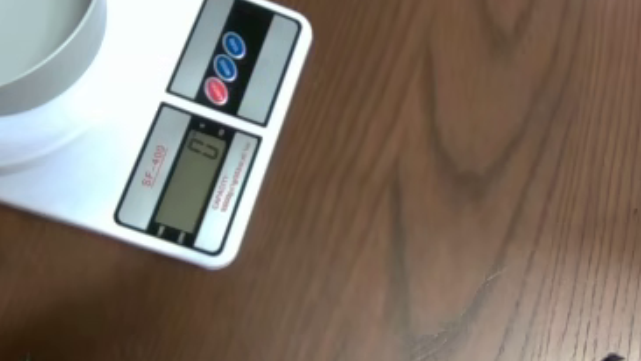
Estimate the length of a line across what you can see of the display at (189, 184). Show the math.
Physical span ≈ 5.2 cm
Edges: (173, 227), (209, 135)
Span in pixels = sqrt((209 - 173)^2 + (227 - 135)^2) = 99 px
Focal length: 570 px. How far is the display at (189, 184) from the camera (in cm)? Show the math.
Distance from the camera = focal length * physical span / span in pixels = 570 * 5.2 / 99 = 29.9 cm
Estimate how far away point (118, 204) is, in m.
0.283
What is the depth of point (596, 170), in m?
0.333
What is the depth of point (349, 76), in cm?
33.6
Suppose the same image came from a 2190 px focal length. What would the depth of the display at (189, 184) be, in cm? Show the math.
Distance from the camera = focal length * physical span / span in pixels = 2190 * 5.2 / 99 = 115.0 cm
